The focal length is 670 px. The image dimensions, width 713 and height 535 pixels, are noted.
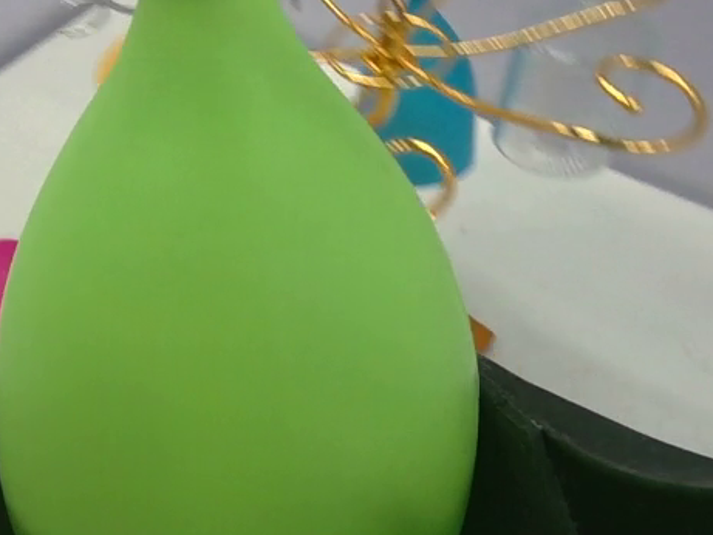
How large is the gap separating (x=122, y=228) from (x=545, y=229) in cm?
62.4

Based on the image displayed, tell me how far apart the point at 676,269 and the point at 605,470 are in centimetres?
62.0

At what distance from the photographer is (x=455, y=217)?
67.3cm

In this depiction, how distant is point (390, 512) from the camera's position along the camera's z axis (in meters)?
0.082

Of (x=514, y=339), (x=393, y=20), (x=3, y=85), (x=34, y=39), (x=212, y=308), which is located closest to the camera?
(x=212, y=308)

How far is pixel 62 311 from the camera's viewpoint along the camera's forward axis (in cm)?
7.5

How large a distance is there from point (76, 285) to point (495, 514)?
0.068 metres

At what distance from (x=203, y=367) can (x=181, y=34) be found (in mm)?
38

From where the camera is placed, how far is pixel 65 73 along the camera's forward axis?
80.4 centimetres

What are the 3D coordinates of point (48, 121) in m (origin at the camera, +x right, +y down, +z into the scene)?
(-0.364, -0.174, 0.749)

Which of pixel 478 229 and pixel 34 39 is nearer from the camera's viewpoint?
pixel 478 229

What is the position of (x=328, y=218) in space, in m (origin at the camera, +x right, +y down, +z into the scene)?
(-0.003, -0.006, 0.078)

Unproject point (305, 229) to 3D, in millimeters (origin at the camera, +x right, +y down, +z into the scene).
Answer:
(-6, -4, 76)

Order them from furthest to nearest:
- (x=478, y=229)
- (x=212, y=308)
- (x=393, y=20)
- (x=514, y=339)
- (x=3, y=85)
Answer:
(x=3, y=85)
(x=478, y=229)
(x=514, y=339)
(x=393, y=20)
(x=212, y=308)

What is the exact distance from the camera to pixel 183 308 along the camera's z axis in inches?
2.86

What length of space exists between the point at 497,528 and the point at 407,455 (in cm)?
2.9

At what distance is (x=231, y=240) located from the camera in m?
0.074

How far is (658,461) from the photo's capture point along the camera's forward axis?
80mm

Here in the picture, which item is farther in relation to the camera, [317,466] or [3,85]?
[3,85]

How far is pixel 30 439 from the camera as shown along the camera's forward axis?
0.257 feet

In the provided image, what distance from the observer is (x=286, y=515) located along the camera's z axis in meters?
0.076

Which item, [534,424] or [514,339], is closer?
[534,424]

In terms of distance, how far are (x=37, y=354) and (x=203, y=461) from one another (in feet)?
0.080
